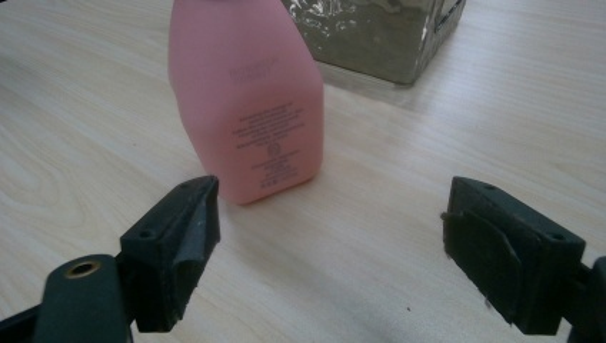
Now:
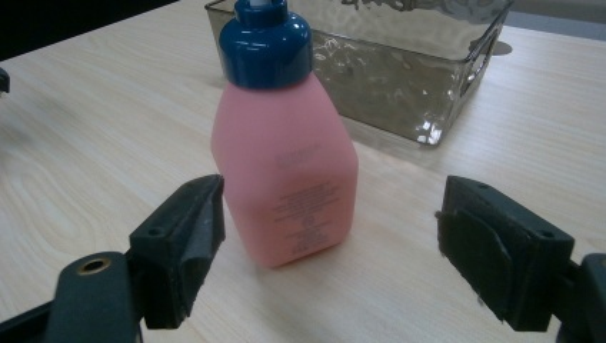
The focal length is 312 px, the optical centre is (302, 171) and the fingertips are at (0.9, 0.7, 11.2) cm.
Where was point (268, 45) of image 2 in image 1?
out of view
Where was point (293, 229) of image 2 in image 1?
[259, 158]
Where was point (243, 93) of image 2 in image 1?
[193, 1]
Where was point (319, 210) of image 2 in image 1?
[284, 137]
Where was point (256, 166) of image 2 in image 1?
[211, 83]
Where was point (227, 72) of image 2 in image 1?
out of view
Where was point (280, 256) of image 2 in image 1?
[249, 191]
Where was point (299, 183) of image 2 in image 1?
[259, 102]
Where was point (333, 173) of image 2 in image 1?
[295, 92]
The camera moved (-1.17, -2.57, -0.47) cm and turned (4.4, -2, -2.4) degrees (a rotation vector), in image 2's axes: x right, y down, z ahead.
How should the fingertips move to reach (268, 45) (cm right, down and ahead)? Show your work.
In image 1: out of view, so can't triangulate
Estimated depth ≈ 11.6 cm
Right of the camera = (x - centre x) · depth / focal length = (268 - 302) · 11.6 / 312 = -1.3 cm
Down from the camera = (y - centre y) · depth / focal length = (45 - 171) · 11.6 / 312 = -4.7 cm
Offset = (right, down, depth) - fingertips = (-1.3, -4.7, 11.6) - (0.9, 0.7, 11.2) = (-2.2, -5.4, 0.4) cm
If I closed now, would that point be between the fingertips? no
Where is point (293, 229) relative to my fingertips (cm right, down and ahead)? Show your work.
In image 1: (259, 158)
Lens distortion: small
Corrected for the turn = (259, 158) rotated by (-4.4, 2, 2.4) degrees = (270, 180)
Disparity in y = 180 - 229 = -49 px
Pixels from centre = 180 - 171 = 9 px
Depth = (focal length · move down - pixels from centre · move ahead) / disparity = (312 · (-2.57) - 9 · (-0.47)) / (-49) = (-801.84 - (-4.23)) / (-49) = -797.61 / (-49) = 16.3 cm
Right of the camera = (x - centre x) · depth / focal length = (293 - 302) · 16.3 / 312 = -0.5 cm
Down from the camera = (y - centre y) · depth / focal length = (229 - 171) · 16.3 / 312 = 3.0 cm
Offset = (right, down, depth) - fingertips = (-0.5, 3.0, 16.3) - (0.9, 0.7, 11.2) = (-1.4, 2.3, 5.1) cm
If I closed now, would that point be between the fingertips? no
